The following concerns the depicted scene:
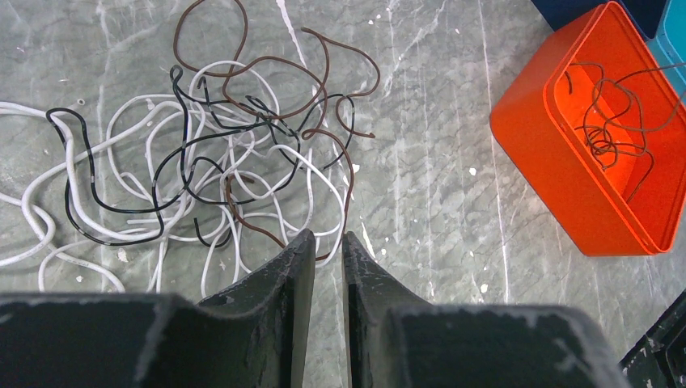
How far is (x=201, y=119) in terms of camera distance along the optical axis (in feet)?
0.662

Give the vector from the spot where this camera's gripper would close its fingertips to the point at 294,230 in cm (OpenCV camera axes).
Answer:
(-2.2, 0.3, 5.7)

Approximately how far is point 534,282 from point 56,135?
350mm

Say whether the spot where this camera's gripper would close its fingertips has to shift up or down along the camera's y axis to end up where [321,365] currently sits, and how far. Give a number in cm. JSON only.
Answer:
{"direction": "down", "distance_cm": 8.4}

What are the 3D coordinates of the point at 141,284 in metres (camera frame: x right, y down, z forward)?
(-0.101, 0.044, 0.175)

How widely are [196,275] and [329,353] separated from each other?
92mm

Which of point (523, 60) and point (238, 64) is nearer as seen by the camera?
point (238, 64)

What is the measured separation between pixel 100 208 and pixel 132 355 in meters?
0.175

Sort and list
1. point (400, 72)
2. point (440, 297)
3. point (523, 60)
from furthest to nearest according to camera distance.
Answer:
point (523, 60)
point (400, 72)
point (440, 297)

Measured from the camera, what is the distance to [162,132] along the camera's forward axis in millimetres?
192

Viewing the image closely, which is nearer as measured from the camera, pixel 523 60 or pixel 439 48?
pixel 439 48

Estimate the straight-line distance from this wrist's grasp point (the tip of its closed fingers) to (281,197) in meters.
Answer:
0.075

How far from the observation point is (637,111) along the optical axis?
38.6 centimetres

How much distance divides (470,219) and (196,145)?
208mm

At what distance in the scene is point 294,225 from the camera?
8.48 inches

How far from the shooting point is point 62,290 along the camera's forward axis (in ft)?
0.528

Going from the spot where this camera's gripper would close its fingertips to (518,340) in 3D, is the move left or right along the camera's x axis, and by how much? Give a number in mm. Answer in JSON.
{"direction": "right", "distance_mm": 22}

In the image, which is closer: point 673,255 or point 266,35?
point 266,35

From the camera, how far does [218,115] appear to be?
0.206 metres

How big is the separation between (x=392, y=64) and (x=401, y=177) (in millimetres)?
91

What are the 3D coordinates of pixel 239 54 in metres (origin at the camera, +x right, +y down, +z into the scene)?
(-0.065, -0.090, 0.219)

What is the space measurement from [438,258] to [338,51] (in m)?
0.169

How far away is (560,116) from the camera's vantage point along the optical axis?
0.856ft

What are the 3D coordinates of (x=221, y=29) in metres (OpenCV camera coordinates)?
(-0.076, -0.104, 0.217)

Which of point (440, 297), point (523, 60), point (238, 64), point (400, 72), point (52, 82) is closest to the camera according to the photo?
point (52, 82)

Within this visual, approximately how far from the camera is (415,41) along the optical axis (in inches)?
11.37

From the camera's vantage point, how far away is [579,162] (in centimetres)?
27.3
